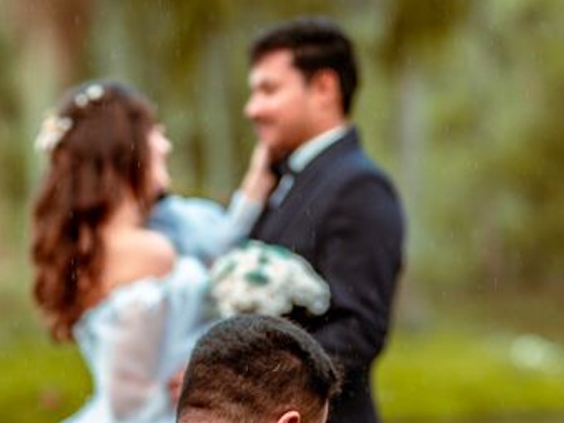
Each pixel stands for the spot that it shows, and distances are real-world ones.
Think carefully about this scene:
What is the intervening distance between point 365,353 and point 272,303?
13.4 inches

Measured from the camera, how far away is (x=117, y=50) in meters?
26.2

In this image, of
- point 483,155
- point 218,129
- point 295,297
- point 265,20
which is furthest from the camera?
point 483,155

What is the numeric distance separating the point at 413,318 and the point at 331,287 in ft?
83.4

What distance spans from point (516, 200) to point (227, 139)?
23.0 metres

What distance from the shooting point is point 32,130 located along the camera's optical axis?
26011 millimetres

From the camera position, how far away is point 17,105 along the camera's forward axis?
52.2m

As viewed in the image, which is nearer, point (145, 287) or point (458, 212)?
point (145, 287)

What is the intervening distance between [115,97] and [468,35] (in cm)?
3683

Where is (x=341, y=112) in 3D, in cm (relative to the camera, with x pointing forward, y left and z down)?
(725, -14, -24)

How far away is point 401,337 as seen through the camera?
1203 inches

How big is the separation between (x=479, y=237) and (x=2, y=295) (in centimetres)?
3102

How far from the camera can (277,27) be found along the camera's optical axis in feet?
23.7

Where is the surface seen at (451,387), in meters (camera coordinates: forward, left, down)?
(25.50, -1.43, 1.48)

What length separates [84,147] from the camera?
729 centimetres

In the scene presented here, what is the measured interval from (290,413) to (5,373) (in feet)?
67.9

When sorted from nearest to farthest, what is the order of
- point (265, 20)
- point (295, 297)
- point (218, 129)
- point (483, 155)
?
point (295, 297) → point (265, 20) → point (218, 129) → point (483, 155)

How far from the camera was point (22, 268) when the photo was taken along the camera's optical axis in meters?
35.0

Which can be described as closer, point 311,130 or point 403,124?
point 311,130

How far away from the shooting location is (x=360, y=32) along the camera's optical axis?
4471cm

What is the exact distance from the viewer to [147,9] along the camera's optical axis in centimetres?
2827

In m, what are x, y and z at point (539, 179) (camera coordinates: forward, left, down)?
(50.69, -4.33, -0.55)

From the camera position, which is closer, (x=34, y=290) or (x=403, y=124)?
(x=34, y=290)
